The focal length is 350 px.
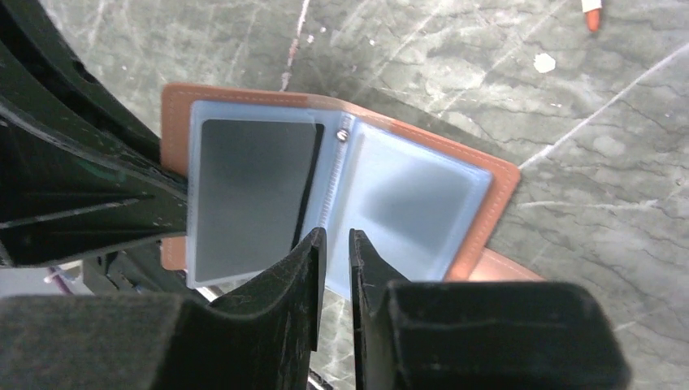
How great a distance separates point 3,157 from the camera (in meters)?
0.117

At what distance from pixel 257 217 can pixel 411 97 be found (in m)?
0.093

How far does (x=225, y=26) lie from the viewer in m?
0.211

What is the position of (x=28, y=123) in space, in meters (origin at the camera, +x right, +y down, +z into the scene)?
(-0.095, -0.020, 0.103)

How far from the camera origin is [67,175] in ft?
0.418

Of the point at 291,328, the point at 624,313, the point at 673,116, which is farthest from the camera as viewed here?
the point at 624,313

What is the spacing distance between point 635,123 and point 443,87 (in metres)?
0.073

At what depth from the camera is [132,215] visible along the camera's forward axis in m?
0.146

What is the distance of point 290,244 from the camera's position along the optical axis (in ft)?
0.621

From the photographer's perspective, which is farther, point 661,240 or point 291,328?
point 661,240

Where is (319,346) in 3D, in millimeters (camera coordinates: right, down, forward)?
(-21, 101, 231)

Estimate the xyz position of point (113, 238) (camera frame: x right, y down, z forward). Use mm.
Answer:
(-100, 19, 147)

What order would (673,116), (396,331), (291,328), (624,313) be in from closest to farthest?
(396,331)
(291,328)
(673,116)
(624,313)

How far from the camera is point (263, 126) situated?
0.491ft

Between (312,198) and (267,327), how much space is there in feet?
0.433

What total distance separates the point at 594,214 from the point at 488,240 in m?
0.043

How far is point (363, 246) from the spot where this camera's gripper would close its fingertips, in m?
0.033

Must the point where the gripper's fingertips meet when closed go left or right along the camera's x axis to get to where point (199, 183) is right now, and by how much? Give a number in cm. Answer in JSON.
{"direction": "left", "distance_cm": 5.7}

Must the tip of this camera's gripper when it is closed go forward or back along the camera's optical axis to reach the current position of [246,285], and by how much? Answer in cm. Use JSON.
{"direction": "back", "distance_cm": 6.2}

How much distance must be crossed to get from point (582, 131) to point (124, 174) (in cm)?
17.7

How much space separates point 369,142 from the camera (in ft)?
0.559

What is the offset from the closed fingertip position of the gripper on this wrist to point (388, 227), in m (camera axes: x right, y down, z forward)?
(0.025, -0.002, 0.028)

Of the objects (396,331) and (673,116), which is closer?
(396,331)

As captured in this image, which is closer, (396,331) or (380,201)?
(396,331)

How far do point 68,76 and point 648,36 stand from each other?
8.02 inches

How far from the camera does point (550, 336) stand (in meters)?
0.031

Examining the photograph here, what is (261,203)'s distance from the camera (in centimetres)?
16.7
